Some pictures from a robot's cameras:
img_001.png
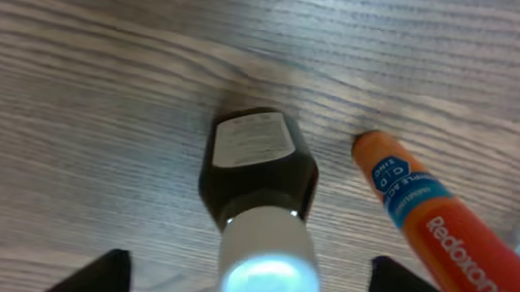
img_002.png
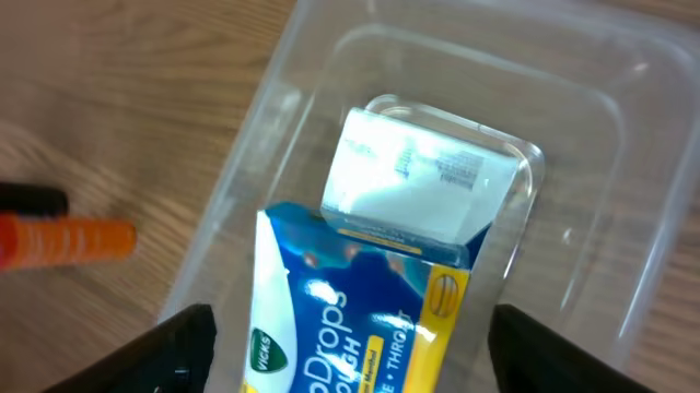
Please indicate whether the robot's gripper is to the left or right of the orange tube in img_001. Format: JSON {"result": "left"}
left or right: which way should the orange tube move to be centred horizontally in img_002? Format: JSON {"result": "right"}
